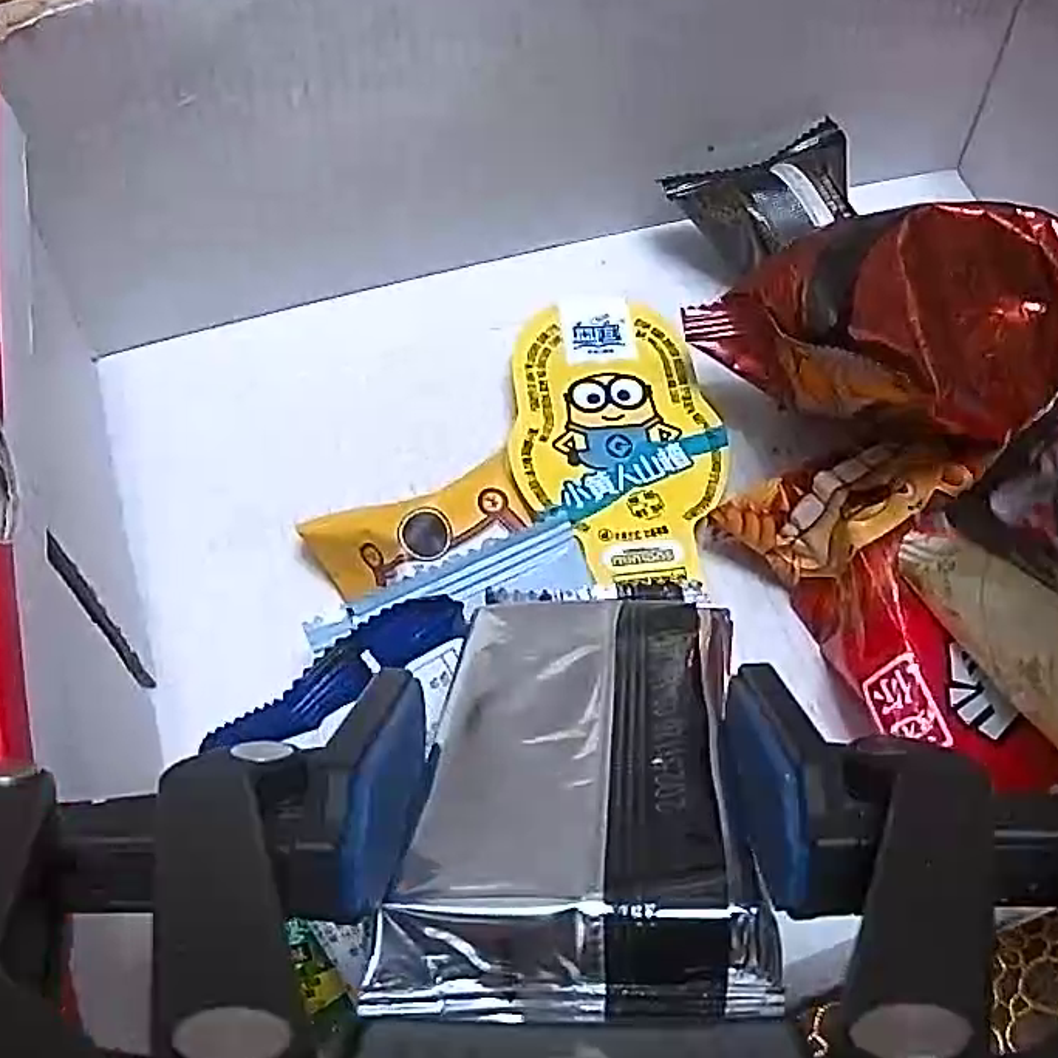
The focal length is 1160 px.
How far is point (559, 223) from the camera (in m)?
0.320
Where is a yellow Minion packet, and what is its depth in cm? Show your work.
Position in the image: (616, 446)
Edge pixels: (511, 436), (726, 448)
Apparent size = √((726 − 511)² + (448 − 436)²) = 215 px
Actual size ≈ 5.2 cm
Distance = focal length × actual size / apparent size = 1160 × 5.2 / 215 = 28.1 cm
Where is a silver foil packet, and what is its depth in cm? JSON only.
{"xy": [573, 879], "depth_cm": 10.9}
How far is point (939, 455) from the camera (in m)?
0.256
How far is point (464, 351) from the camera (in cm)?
30.6
